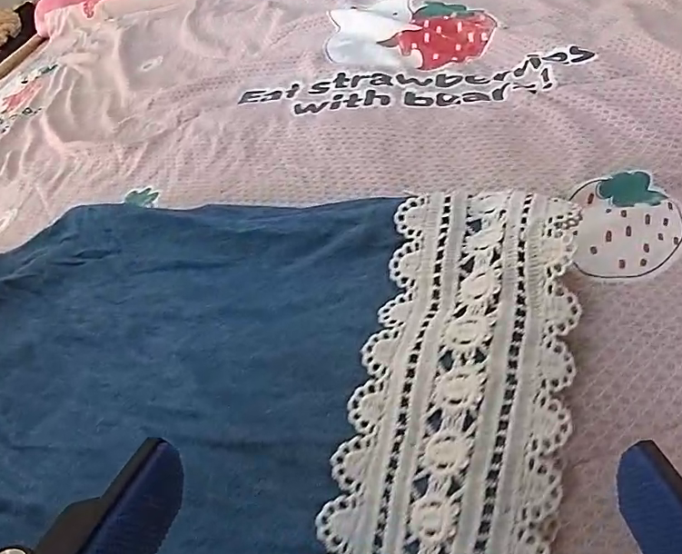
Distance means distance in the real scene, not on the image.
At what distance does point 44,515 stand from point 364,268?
16.8 cm

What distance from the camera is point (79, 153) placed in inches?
17.56

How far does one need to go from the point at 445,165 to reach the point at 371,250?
99 millimetres

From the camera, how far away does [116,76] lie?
0.566 metres

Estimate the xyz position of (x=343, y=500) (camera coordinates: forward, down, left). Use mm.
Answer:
(159, 67, 0)

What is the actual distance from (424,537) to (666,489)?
0.252 feet

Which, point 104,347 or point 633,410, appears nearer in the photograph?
point 633,410

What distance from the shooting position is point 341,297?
209mm

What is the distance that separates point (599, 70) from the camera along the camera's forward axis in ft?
1.007

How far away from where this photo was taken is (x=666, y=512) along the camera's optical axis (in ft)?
0.261

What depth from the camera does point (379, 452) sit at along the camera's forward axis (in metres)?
0.163

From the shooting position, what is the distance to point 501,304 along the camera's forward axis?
172 millimetres

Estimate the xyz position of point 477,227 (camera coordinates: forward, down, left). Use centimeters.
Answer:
(19.7, -1.8, -4.9)

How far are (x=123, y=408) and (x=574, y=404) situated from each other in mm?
172

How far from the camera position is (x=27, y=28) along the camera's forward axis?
1.624 metres

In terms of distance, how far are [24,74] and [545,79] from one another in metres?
0.792

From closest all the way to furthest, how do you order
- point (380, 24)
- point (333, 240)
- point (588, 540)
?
1. point (588, 540)
2. point (333, 240)
3. point (380, 24)

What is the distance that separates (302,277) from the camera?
22.4cm

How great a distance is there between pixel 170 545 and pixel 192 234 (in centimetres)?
15.1

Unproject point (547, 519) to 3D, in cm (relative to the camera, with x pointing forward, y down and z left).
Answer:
(14.2, 7.0, -5.8)

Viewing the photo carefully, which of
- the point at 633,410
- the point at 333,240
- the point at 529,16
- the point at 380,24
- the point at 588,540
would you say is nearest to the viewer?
the point at 588,540

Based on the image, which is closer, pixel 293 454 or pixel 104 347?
pixel 293 454
